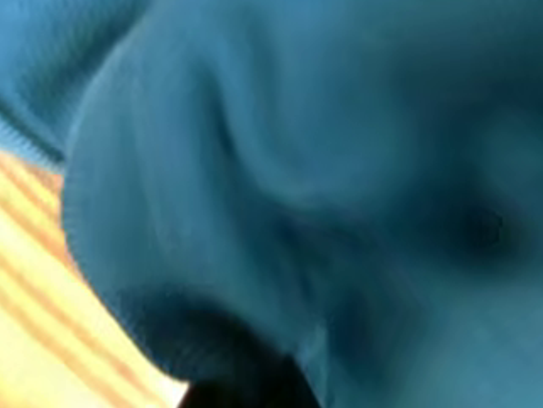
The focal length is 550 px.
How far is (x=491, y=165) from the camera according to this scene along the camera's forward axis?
143mm

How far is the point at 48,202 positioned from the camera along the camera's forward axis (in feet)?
0.41

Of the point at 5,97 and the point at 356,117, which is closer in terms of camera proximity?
the point at 5,97

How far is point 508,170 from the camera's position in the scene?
14.3cm

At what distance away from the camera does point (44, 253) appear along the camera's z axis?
0.13 meters

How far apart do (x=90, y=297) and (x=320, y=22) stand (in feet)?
0.29

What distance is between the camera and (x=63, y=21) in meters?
0.10

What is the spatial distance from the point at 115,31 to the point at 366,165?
67mm

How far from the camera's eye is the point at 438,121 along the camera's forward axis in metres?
0.14

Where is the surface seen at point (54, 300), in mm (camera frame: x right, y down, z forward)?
(-54, 24, 137)

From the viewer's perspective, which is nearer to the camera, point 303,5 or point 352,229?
point 303,5

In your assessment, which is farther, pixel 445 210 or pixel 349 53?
pixel 445 210

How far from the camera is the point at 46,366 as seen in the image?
14.4cm

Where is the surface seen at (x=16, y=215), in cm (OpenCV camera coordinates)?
(-5.9, 0.3, 12.6)

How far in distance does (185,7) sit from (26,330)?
8.9 centimetres

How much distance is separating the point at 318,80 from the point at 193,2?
3.4 centimetres

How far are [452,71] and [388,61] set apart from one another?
1.6 centimetres

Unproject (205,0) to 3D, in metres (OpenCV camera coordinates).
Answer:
(-0.014, -0.042, 0.112)

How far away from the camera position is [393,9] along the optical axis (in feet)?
0.40

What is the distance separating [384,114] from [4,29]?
86mm

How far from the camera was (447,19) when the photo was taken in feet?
0.41
